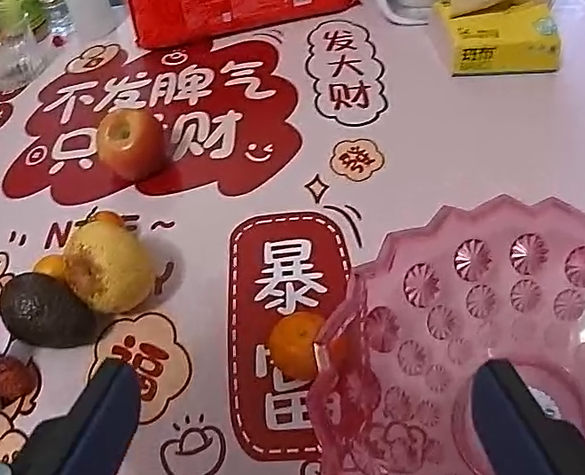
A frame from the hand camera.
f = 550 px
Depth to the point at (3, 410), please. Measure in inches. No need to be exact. 14 in.
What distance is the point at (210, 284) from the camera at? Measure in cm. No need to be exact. 42 cm from the camera.
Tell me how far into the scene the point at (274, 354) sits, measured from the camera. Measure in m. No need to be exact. Estimated at 0.35 m.
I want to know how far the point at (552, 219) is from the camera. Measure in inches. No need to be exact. 14 in.
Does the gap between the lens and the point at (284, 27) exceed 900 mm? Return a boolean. false
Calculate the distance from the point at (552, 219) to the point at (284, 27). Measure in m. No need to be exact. My estimate is 0.45 m.
